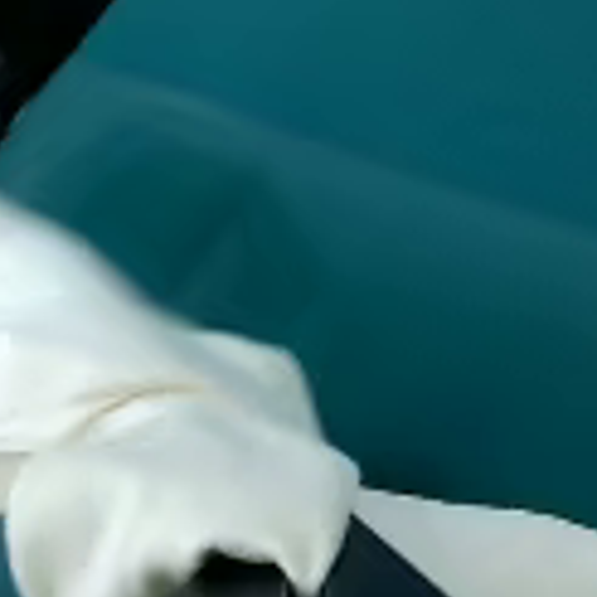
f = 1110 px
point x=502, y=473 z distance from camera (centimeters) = 59.4
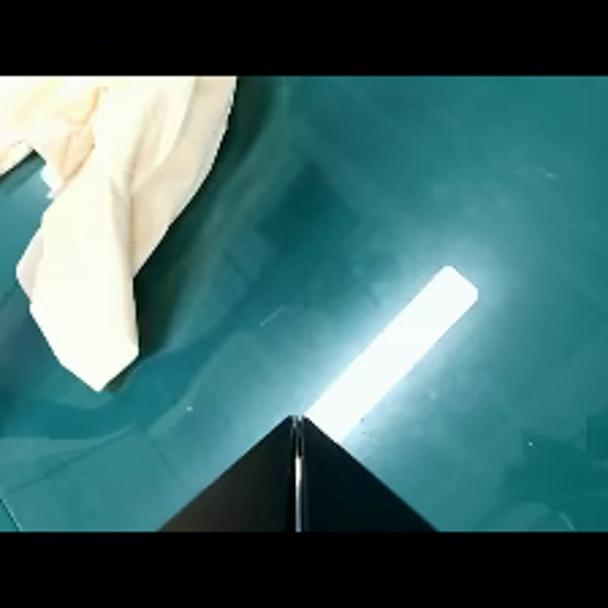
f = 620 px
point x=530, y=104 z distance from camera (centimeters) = 41.9
